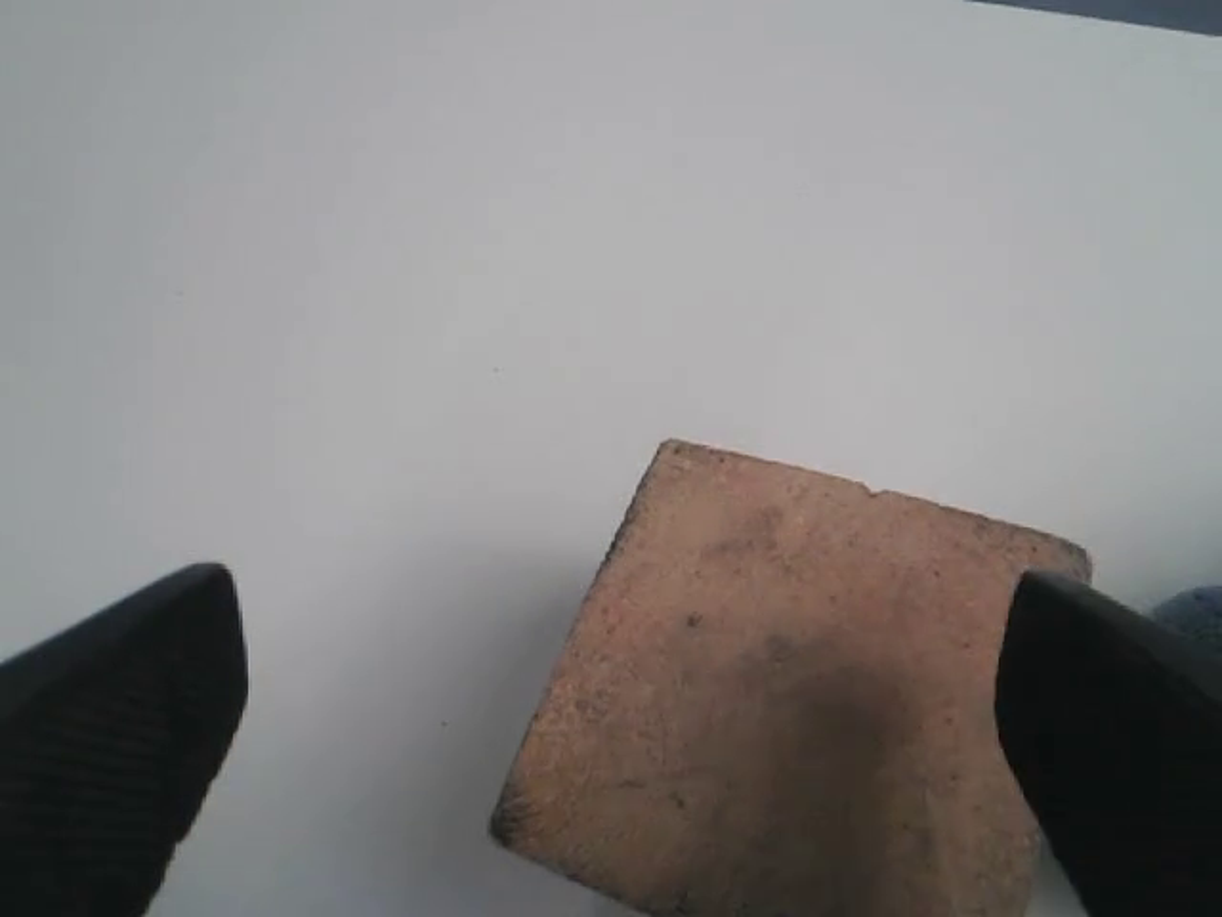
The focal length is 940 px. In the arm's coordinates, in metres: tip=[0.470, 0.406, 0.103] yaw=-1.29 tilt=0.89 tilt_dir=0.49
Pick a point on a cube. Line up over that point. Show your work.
Cube: at (781, 707)
Where the gripper would land: (658, 726)
Error right in the picture ≈ 0.018 m
Error up in the picture ≈ 0.002 m
Picture right, in the arm's axes = (cos(yaw), sin(yaw)) = (cos(-1.29), sin(-1.29)) = (0.277, -0.961)
Picture up, in the arm's axes = (-sin(yaw), cos(yaw)) = (0.961, 0.277)
Move = error right × picture right + error up × picture up = 0.018 × (0.277, -0.961) + 0.002 × (0.961, 0.277) = (0.007, -0.017) m
Goal = tip + move = (0.470, 0.406) + (0.007, -0.017) = (0.477, 0.389) m
Length of the move = √(0.007² + (-0.017)²) = 0.018 m
Lined up before moving (within 0.02 m)? 0.018 < 0.02, so yes
